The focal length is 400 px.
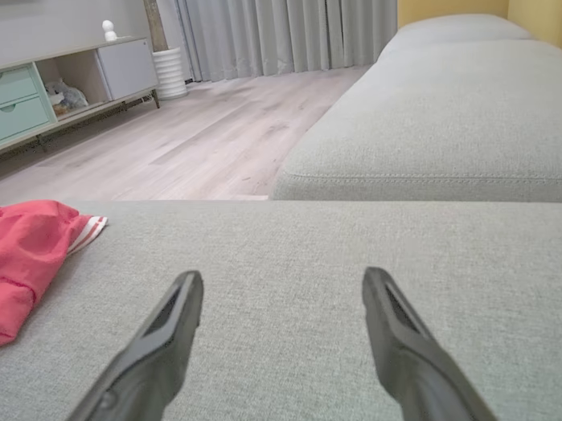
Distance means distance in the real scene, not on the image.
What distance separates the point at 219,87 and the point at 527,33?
246.8 cm

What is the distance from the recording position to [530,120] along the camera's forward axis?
54.4 centimetres

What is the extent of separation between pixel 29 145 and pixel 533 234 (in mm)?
2800

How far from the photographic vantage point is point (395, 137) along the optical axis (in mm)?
576

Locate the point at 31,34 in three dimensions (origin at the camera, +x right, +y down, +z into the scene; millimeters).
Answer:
(-1490, -1048, 2434)

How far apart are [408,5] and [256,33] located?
5.015 feet

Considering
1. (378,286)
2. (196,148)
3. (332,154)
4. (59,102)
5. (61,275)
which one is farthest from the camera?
(59,102)

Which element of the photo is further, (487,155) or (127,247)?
(487,155)

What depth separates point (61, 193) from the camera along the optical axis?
5.448 feet

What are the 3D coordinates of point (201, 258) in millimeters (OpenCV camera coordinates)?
(-60, 37, 299)

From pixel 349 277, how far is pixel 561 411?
127 mm

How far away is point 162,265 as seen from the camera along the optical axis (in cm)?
29.7

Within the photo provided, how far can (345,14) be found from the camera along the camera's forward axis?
3.355 meters

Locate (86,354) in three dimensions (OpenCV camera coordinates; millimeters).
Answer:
(-112, 83, 220)

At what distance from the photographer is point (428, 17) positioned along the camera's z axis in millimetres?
2482

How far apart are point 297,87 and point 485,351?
298.3 centimetres

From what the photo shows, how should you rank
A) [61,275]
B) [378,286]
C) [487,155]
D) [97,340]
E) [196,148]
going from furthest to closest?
[196,148]
[487,155]
[61,275]
[97,340]
[378,286]

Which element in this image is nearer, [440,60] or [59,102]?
[440,60]

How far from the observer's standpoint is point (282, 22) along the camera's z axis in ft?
11.566

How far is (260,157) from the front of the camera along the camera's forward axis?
1.700 meters

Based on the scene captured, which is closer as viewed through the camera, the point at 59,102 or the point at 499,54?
the point at 499,54

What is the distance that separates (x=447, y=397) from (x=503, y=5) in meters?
2.747

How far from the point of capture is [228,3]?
11.797ft
